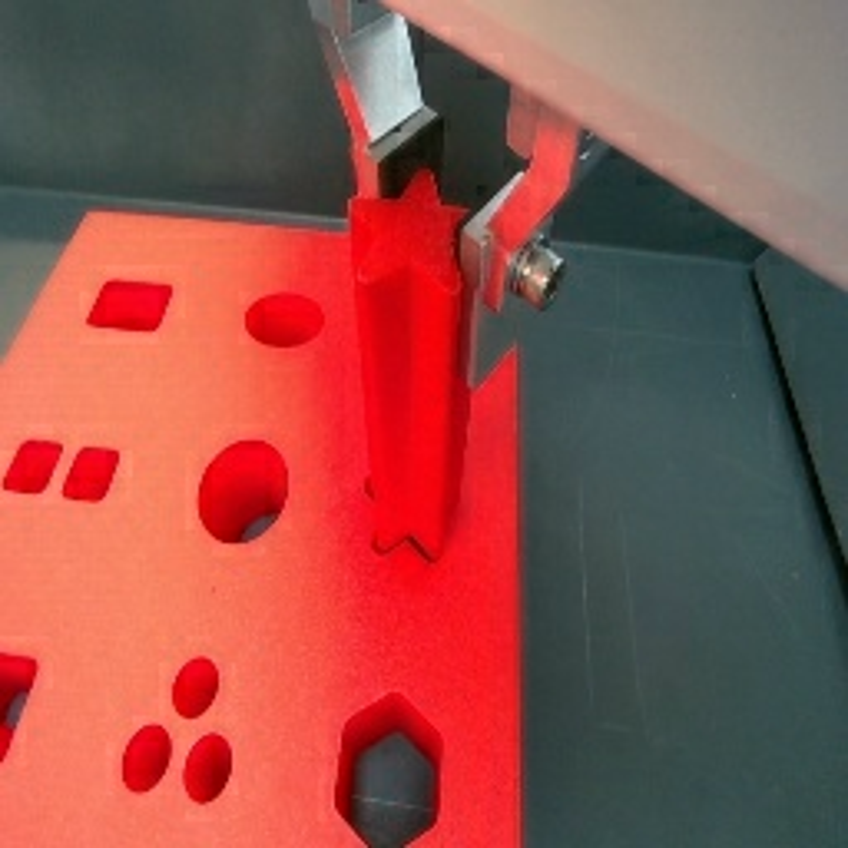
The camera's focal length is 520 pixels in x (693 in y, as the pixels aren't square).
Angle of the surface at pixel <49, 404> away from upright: 89°
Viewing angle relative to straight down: 34°
